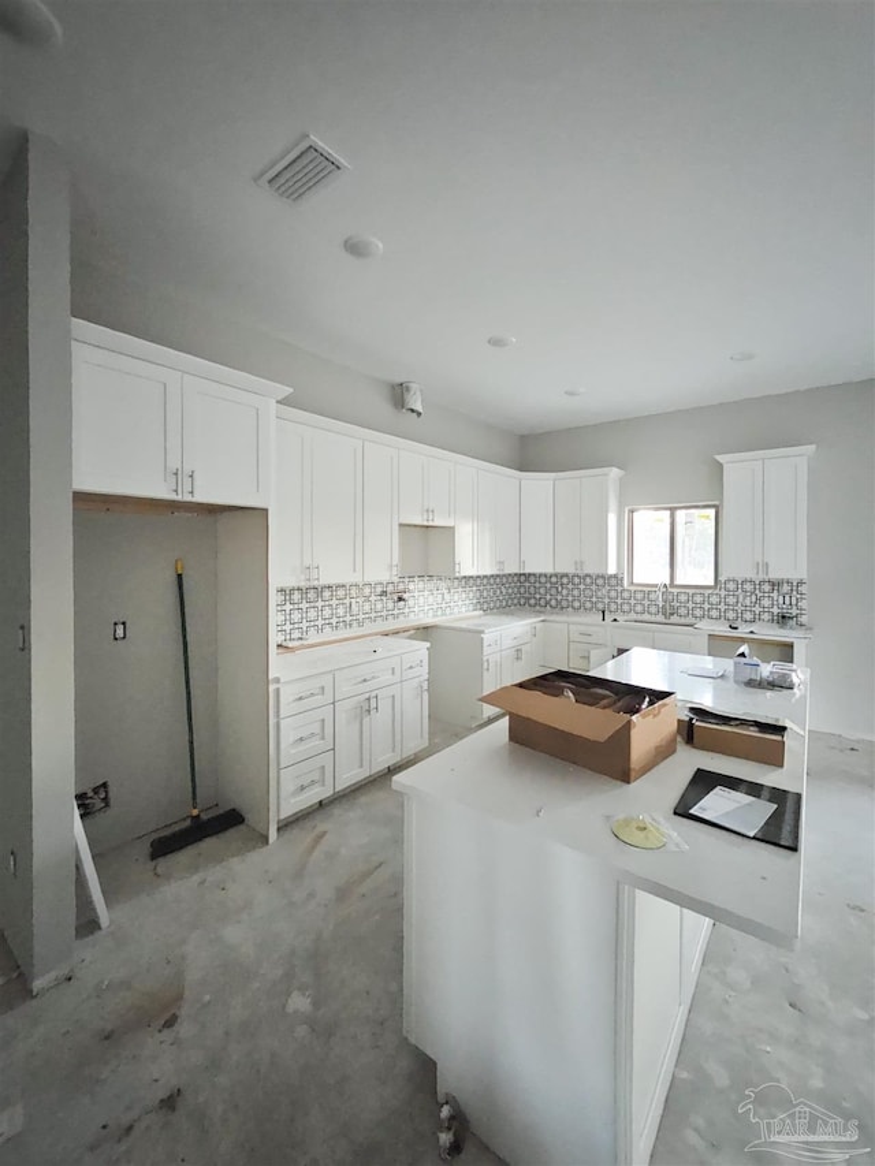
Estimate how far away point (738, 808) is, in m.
1.20
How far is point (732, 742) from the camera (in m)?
1.53
